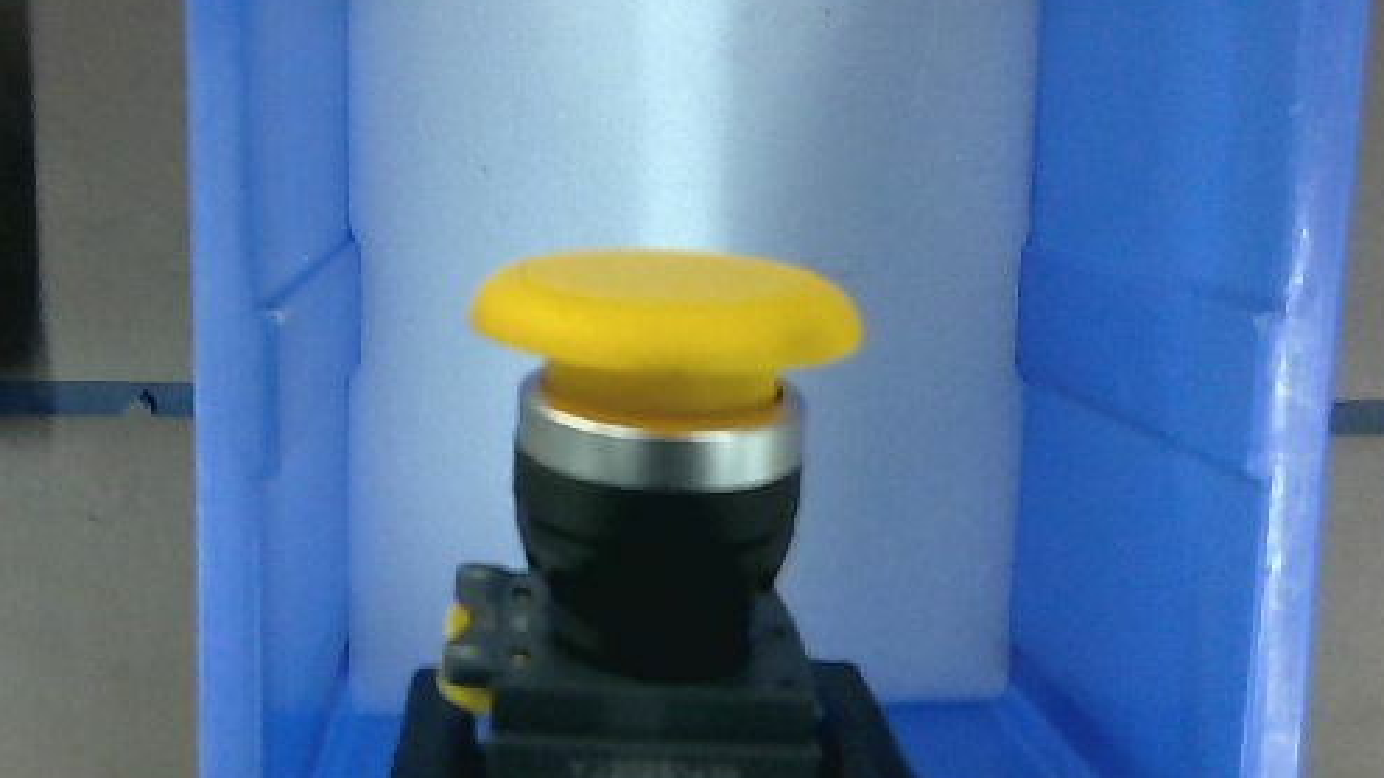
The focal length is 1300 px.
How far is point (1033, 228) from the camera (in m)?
0.33
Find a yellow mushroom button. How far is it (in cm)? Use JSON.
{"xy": [647, 337], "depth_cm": 13.7}
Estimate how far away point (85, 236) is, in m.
0.36
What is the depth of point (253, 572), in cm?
23.9
